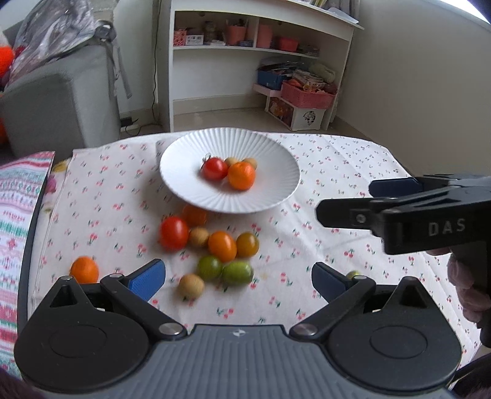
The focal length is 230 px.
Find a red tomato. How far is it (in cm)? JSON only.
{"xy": [174, 230], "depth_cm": 25.7}
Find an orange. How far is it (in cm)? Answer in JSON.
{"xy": [241, 175], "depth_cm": 33.0}
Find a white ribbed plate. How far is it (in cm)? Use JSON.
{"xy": [278, 172], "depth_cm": 35.9}
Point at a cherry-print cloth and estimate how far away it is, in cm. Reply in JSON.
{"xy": [113, 203], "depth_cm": 31.4}
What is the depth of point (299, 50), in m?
1.121
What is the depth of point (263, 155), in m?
0.391
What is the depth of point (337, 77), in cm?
110.9
